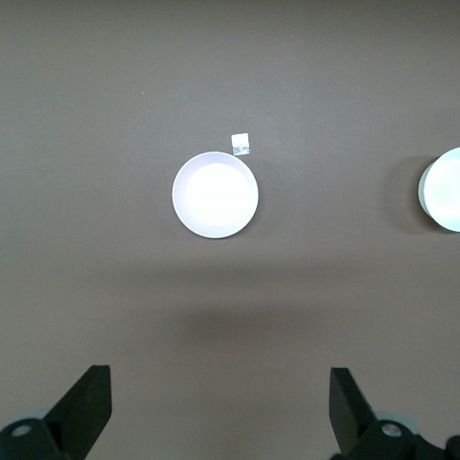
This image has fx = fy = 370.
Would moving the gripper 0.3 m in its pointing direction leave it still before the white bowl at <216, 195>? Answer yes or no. Yes.
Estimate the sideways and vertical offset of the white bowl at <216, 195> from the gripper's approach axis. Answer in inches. left by 1.4 and up by 3.3
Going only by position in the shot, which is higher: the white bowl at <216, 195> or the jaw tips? The white bowl at <216, 195>.
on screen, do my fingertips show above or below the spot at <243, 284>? Below.
